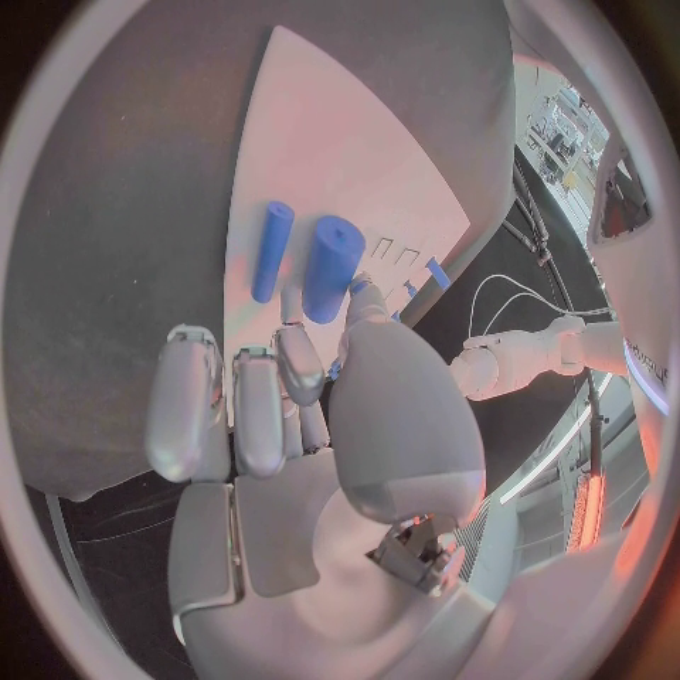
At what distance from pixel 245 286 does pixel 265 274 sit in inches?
0.96

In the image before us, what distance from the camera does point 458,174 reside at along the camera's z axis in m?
0.15

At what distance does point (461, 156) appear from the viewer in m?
0.13

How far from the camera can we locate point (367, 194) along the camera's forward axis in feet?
0.38

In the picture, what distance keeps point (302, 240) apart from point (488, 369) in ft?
1.26

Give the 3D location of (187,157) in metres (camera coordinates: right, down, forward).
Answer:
(-0.058, -0.058, 0.049)

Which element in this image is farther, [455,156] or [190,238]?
[455,156]

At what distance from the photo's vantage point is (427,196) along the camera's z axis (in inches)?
5.99

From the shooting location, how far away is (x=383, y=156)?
0.322ft

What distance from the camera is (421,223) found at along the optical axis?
7.13 inches

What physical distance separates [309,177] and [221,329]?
10.7cm

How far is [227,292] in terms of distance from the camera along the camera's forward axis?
0.11 metres

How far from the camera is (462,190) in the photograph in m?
0.18

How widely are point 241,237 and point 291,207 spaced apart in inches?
1.17

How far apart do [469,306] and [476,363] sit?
0.45 m

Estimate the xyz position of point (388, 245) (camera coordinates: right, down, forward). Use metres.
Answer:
(0.049, -0.067, 0.158)

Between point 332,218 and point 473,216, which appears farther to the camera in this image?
point 473,216

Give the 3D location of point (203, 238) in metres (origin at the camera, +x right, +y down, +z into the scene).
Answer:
(-0.067, -0.041, 0.079)

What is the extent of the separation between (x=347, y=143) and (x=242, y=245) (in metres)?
0.07

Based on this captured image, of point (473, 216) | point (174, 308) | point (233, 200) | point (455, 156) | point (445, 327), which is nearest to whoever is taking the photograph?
point (233, 200)

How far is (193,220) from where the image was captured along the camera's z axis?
6.9cm

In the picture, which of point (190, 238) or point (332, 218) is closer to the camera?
point (190, 238)

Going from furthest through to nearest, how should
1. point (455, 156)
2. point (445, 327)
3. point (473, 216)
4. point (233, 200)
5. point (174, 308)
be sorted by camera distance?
point (445, 327), point (473, 216), point (455, 156), point (174, 308), point (233, 200)
